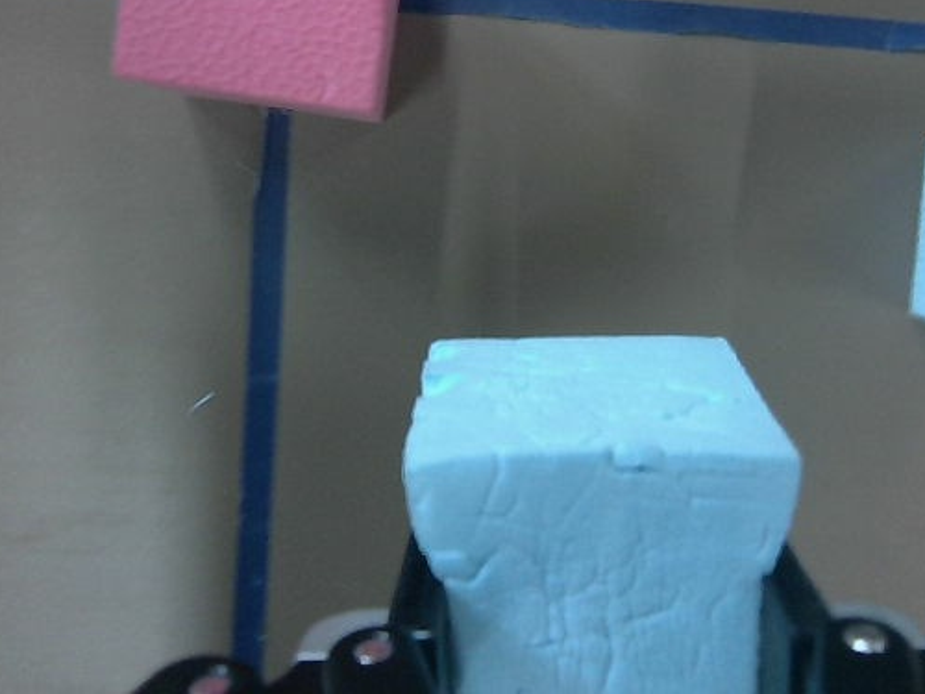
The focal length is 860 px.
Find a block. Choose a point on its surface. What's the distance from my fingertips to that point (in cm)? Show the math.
Where the fingertips would meet: pixel (591, 560), depth: about 16.0 cm
Block: pixel (604, 482), depth: about 13.3 cm
Forward = object depth - fingertip depth = 13.3 - 16.0 = -2.7 cm
Right of the fingertips: about 0.0 cm
Down from the fingertips: about -2.2 cm
Straight-line distance = sqrt(forward^2 + right^2 + down^2) = sqrt((-2.7)^2 + 0.0^2 + (-2.2)^2) = 3.5 cm
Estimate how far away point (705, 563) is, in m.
0.133
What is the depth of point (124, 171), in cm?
26.1
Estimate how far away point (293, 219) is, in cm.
27.0
